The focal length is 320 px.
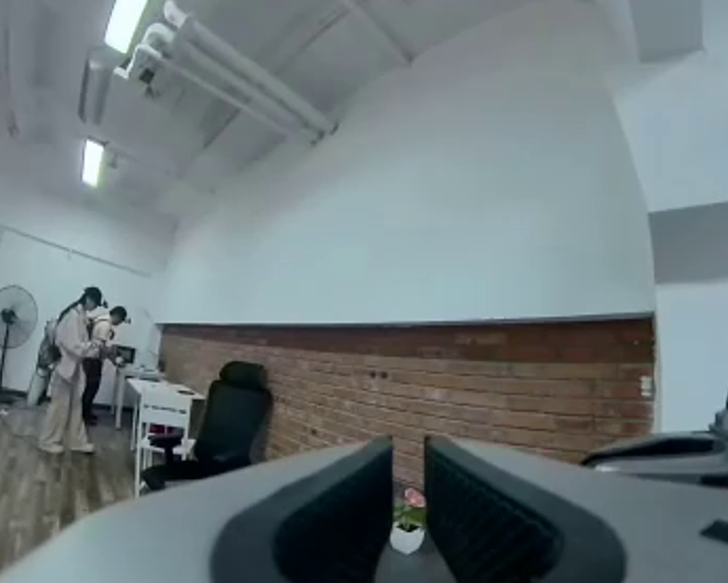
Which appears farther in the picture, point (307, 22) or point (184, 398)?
point (184, 398)

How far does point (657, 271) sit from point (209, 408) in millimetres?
2422

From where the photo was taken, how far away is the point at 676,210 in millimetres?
504

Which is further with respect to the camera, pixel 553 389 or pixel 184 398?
pixel 184 398

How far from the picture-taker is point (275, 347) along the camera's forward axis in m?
2.120

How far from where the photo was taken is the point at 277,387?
78.65 inches

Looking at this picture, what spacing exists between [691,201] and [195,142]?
364.9 cm

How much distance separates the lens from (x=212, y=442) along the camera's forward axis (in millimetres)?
1876

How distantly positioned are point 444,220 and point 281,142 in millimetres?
2079

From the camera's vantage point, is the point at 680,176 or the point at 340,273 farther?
the point at 340,273

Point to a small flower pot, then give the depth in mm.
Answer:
(406, 522), 700 mm

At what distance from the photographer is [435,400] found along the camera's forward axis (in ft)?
4.008

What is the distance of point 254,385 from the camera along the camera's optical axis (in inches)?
80.20

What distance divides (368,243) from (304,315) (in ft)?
1.787

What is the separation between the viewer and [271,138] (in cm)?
270.3

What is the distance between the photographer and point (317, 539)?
7.4cm

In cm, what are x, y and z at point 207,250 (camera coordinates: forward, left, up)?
(325.8, 167.3, 42.9)

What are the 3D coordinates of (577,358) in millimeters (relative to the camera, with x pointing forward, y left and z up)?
(888, -687, -224)
